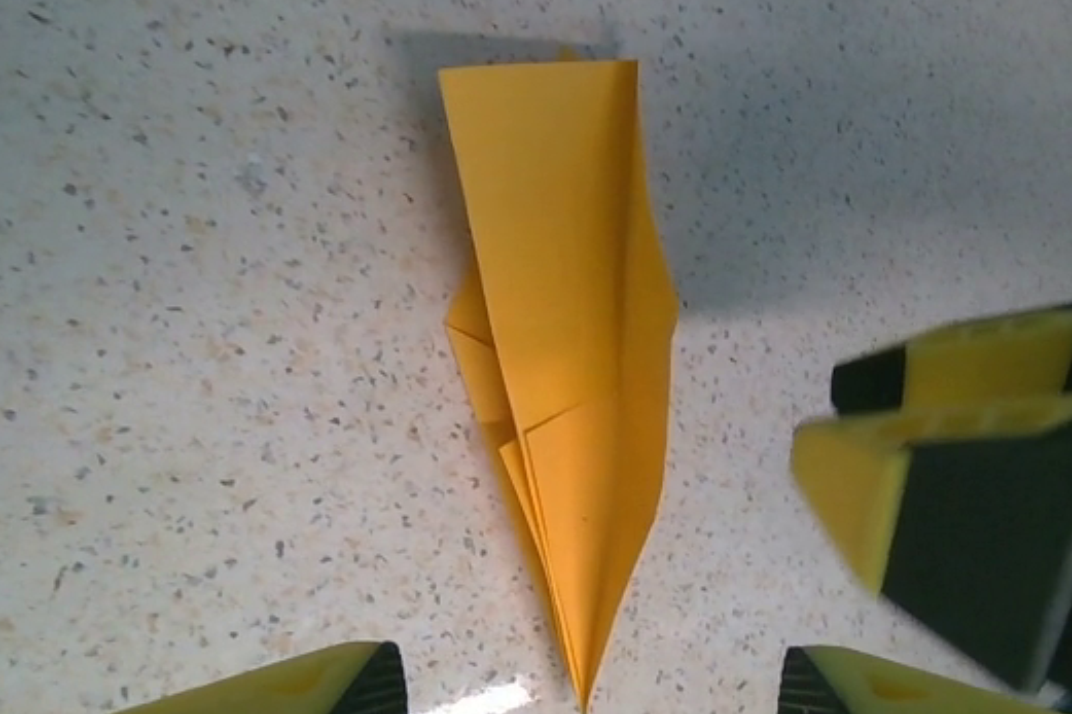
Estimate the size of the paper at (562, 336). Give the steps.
Physical size ≈ 18.9 cm
Edges: (555, 65), (571, 676)
Apparent size = √((571 − 555)² + (676 − 65)²) = 611 px
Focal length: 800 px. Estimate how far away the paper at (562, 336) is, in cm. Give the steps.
Distance = focal length × physical size / apparent size = 800 × 18.9 / 611 = 24.7 cm
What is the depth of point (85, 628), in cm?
17.9
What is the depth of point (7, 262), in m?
0.17
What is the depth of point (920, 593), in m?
0.17
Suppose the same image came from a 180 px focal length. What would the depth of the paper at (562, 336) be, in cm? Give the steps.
Distance = focal length × physical size / apparent size = 180 × 18.9 / 611 = 5.6 cm
